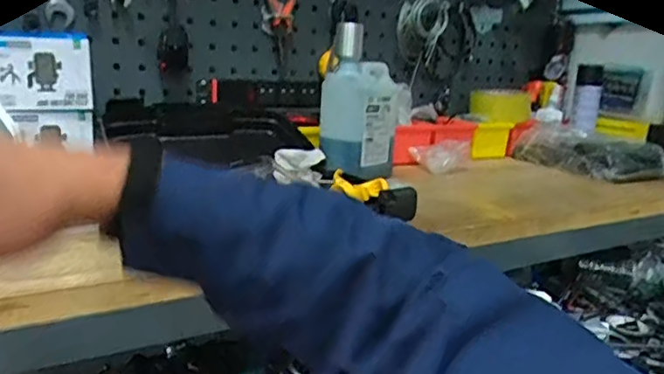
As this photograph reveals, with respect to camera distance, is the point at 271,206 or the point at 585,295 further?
the point at 585,295

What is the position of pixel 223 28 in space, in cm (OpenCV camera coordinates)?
(-17.3, -25.2, 93.2)

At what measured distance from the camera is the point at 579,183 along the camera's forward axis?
0.93 m

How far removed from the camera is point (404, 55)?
1.09 m

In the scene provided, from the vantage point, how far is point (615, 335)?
2.485 ft

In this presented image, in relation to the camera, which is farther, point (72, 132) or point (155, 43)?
point (155, 43)

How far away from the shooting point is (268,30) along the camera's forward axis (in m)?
0.97

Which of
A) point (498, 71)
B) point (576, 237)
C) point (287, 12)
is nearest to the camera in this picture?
point (576, 237)

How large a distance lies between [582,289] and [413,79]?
49.3 centimetres

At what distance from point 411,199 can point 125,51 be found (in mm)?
517

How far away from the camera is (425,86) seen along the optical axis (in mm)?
1149

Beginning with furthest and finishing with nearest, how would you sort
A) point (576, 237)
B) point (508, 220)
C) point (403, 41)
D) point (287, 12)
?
point (403, 41)
point (287, 12)
point (576, 237)
point (508, 220)

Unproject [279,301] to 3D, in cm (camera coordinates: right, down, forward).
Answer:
(-3.1, 6.8, 34.5)

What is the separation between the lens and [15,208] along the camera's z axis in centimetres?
28.1

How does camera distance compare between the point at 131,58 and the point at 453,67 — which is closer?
the point at 131,58

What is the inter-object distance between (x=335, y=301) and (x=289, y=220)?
0.06 m

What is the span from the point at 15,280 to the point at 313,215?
0.888ft

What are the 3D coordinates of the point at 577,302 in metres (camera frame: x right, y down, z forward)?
(0.356, 0.168, 0.848)

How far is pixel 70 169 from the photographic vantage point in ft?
0.96

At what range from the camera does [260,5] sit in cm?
94.7

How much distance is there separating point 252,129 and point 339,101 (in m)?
0.14

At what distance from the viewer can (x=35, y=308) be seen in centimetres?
44.4

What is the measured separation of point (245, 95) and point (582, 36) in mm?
743
